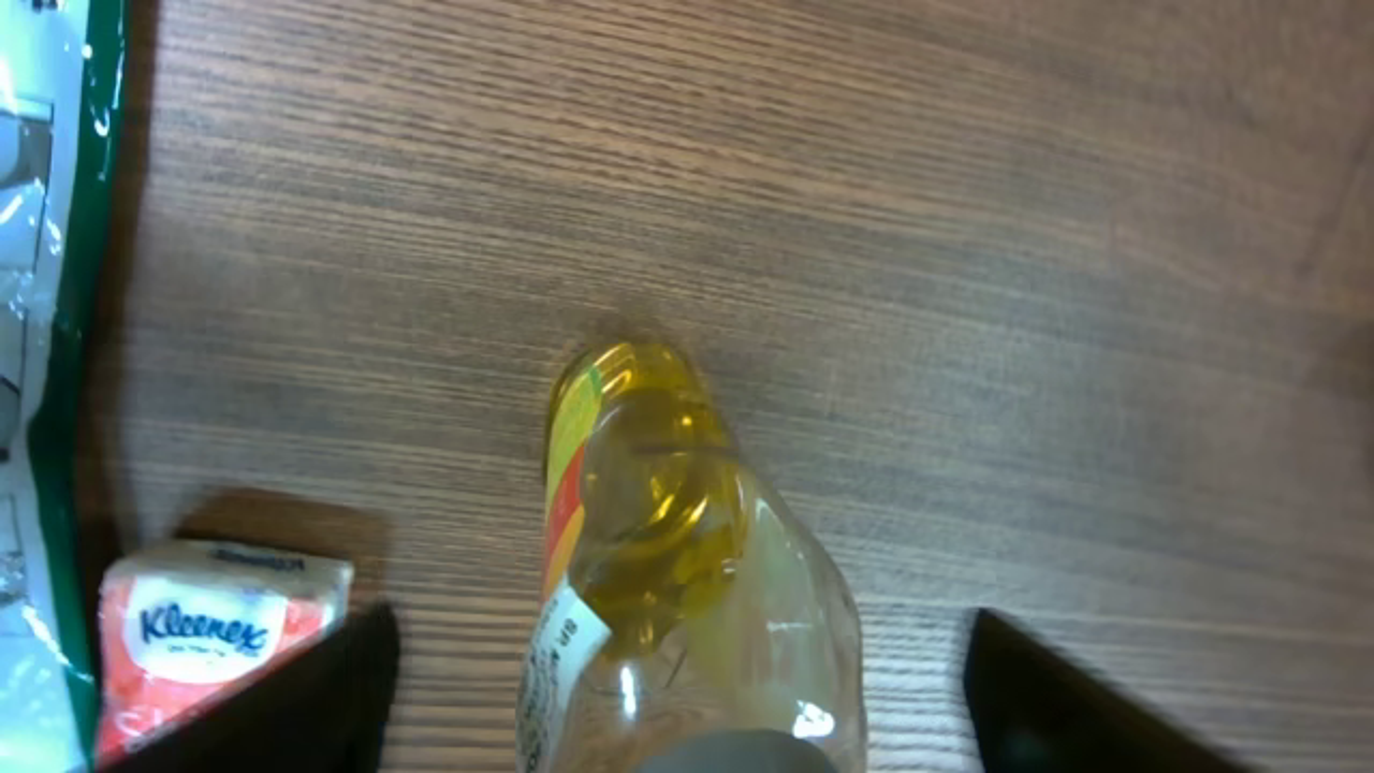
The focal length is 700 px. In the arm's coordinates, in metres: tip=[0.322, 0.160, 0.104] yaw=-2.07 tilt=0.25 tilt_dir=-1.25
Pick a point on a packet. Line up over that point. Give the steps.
Packet: at (211, 604)
Where the gripper would land: (678, 641)
Offset right in the picture ≈ -0.104 m
Offset up in the picture ≈ -0.041 m, ignoring height (the point only appears above the landing spot because of the viewpoint)
Picture right, in the arm's axes = (cos(yaw), sin(yaw)) = (cos(-2.07), sin(-2.07)) = (-0.479, -0.878)
Picture up, in the arm's axes = (-sin(yaw), cos(yaw)) = (0.878, -0.479)
Move = offset right * picture right + offset up * picture up = -0.104 * (-0.479, -0.878) + (-0.041) * (0.878, -0.479) = (0.014, 0.111) m
Target = tip + move = (0.322, 0.160) + (0.014, 0.111) = (0.336, 0.271) m
Distance to move = sqrt(0.014^2 + 0.111^2) = 0.112 m
Lined up already (within 0.02 m)? 0.112 >= 0.02, so no
